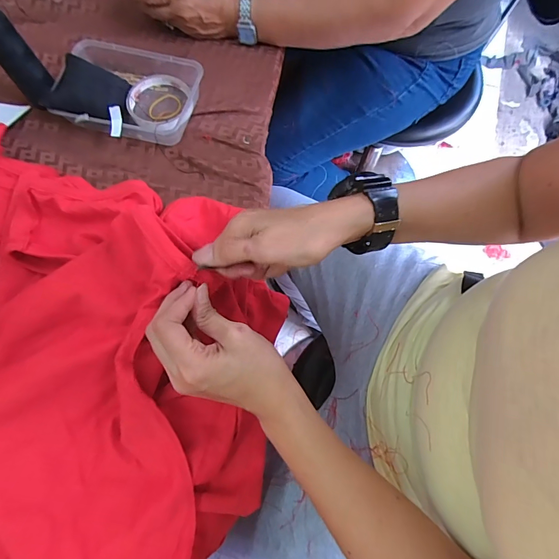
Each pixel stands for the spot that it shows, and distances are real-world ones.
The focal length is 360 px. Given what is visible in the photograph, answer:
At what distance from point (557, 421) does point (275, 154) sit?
604 millimetres

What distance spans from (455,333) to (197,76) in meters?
0.437

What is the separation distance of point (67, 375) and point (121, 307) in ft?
0.234

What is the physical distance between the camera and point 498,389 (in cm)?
24.5

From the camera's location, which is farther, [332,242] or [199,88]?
[199,88]

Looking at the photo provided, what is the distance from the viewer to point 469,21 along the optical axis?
1.784 ft

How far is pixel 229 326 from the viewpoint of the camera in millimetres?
292

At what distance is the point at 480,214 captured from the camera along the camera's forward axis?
0.314 meters

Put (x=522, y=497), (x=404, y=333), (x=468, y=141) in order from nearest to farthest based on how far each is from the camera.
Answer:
(x=522, y=497) < (x=404, y=333) < (x=468, y=141)

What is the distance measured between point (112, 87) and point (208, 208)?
8.41 inches

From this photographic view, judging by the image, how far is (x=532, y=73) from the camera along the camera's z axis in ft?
4.252

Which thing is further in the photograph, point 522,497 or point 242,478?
point 242,478

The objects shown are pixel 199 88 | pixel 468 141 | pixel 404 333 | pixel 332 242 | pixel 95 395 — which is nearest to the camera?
pixel 332 242

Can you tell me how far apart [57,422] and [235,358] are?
18.4 cm

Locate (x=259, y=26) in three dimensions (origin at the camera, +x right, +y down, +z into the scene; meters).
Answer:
(-0.028, -0.346, 0.489)

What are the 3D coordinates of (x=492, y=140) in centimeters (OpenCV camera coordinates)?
(73.7, -48.1, 123.3)

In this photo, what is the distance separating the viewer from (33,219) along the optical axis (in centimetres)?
37.4

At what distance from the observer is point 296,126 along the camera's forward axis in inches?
25.85

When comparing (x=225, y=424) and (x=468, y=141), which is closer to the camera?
(x=225, y=424)

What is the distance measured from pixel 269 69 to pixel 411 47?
0.250m

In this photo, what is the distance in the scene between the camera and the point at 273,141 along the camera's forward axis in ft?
2.209

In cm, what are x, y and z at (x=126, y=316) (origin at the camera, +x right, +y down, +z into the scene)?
(-13.8, 3.3, 32.2)

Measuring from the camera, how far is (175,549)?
305 millimetres
